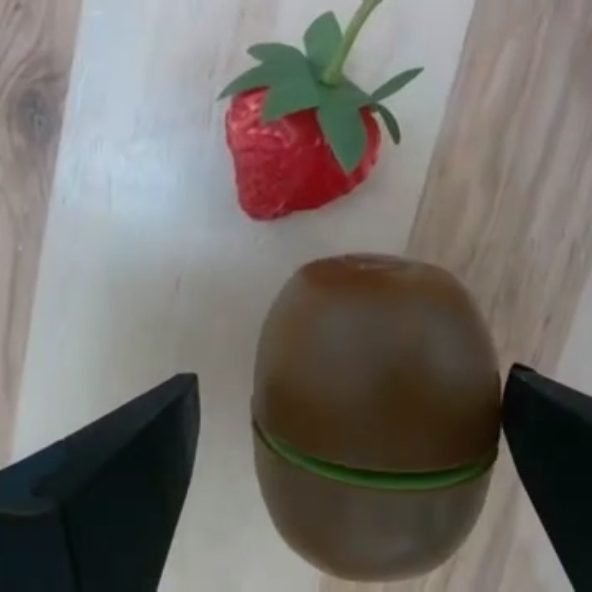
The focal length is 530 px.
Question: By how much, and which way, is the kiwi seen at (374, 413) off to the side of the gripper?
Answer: Right: 3 mm.

